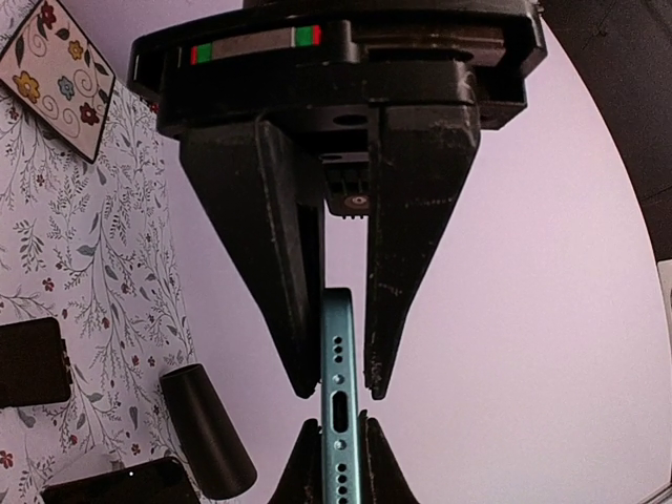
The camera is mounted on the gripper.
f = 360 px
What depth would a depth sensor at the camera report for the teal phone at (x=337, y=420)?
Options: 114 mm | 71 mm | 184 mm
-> 71 mm
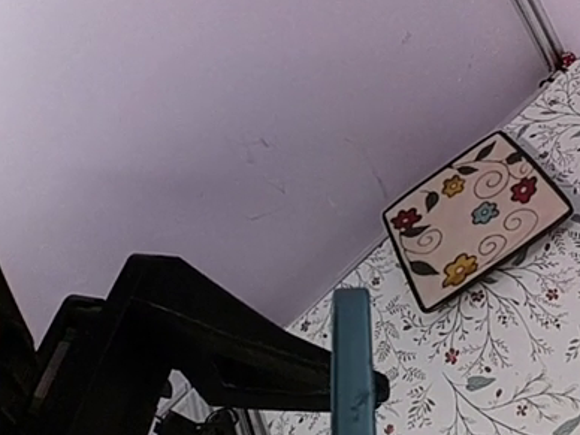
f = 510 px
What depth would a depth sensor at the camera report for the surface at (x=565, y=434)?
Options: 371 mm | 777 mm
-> 371 mm
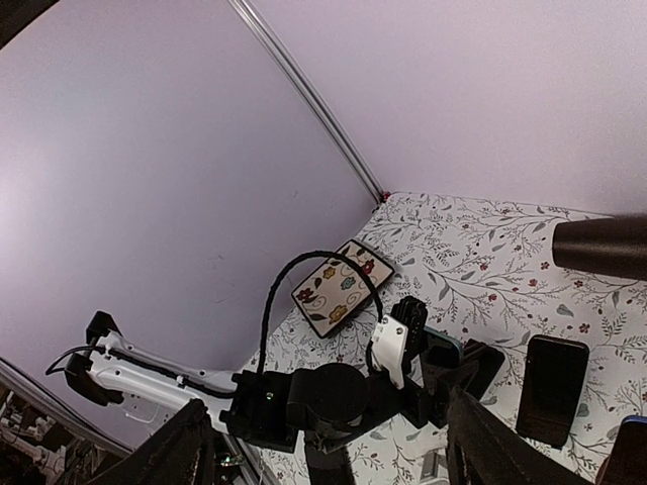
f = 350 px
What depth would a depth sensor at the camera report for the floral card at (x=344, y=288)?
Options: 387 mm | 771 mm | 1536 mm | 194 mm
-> 771 mm
